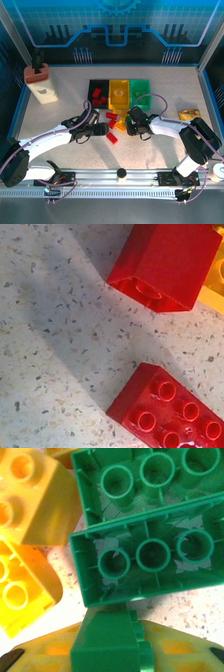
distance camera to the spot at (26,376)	157 mm
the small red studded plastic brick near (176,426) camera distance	164 mm
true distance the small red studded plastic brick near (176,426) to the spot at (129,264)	77 mm
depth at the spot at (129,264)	152 mm
